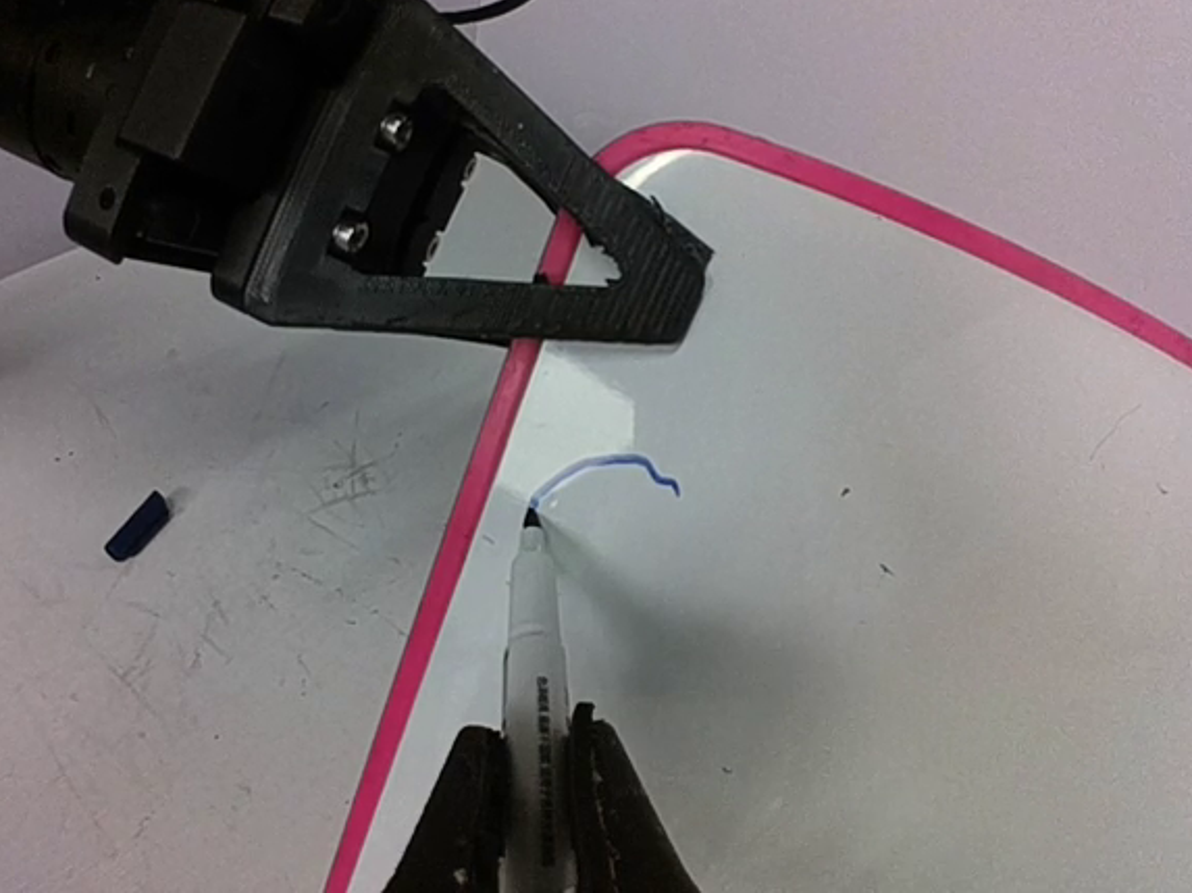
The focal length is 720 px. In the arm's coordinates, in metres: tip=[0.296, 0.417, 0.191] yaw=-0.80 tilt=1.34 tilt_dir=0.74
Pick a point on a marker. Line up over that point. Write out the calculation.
Marker: pixel (535, 704)
Going straight down, the gripper lands at: (547, 753)
Offset right in the image ≈ -0.001 m
Offset up in the image ≈ 0.006 m
Image right, in the arm's axes = (cos(yaw), sin(yaw)) = (cos(-0.80), sin(-0.80)) = (0.697, -0.717)
Image up, in the arm's axes = (-sin(yaw), cos(yaw)) = (0.717, 0.697)
Move = offset right · image right + offset up · image up = -0.001 · (0.697, -0.717) + 0.006 · (0.717, 0.697) = (0.004, 0.005) m
Target = tip + move = (0.296, 0.417) + (0.004, 0.005) = (0.300, 0.422) m
Distance to move = √(0.004² + 0.005²) = 0.006 m
Lined up to begin with (within 0.02 m)? 0.006 < 0.02, so yes
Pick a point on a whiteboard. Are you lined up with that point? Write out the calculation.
Whiteboard: pixel (901, 654)
Going straight down, the gripper lands at: (547, 753)
Offset right in the image ≈ 0.077 m
Offset up in the image ≈ 0.024 m
Image right, in the arm's axes = (cos(yaw), sin(yaw)) = (cos(-0.80), sin(-0.80)) = (0.697, -0.717)
Image up, in the arm's axes = (-sin(yaw), cos(yaw)) = (0.717, 0.697)
Move = offset right · image right + offset up · image up = 0.077 · (0.697, -0.717) + 0.024 · (0.717, 0.697) = (0.071, -0.038) m
Target = tip + move = (0.296, 0.417) + (0.071, -0.038) = (0.367, 0.379) m
Distance to move = √(0.071² + (-0.038)²) = 0.081 m
Lined up (within 0.02 m)? 0.081 ≥ 0.02, so no
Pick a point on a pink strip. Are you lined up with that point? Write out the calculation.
Pink strip: pixel (664, 138)
Going straight down, the gripper lands at: (547, 753)
Offset right in the image ≈ 0.016 m
Offset up in the image ≈ 0.094 m
Image right, in the arm's axes = (cos(yaw), sin(yaw)) = (cos(-0.80), sin(-0.80)) = (0.697, -0.717)
Image up, in the arm's axes = (-sin(yaw), cos(yaw)) = (0.717, 0.697)
Move = offset right · image right + offset up · image up = 0.016 · (0.697, -0.717) + 0.094 · (0.717, 0.697) = (0.079, 0.054) m
Target = tip + move = (0.296, 0.417) + (0.079, 0.054) = (0.375, 0.471) m
Distance to move = √(0.079² + 0.054²) = 0.096 m
Lined up (within 0.02 m)? 0.096 ≥ 0.02, so no
